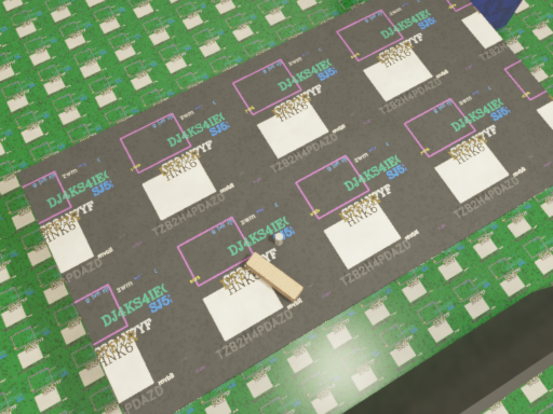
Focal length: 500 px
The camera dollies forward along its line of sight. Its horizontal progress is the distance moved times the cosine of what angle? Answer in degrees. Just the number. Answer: 72
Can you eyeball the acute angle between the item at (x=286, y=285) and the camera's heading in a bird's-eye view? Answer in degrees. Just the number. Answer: 54
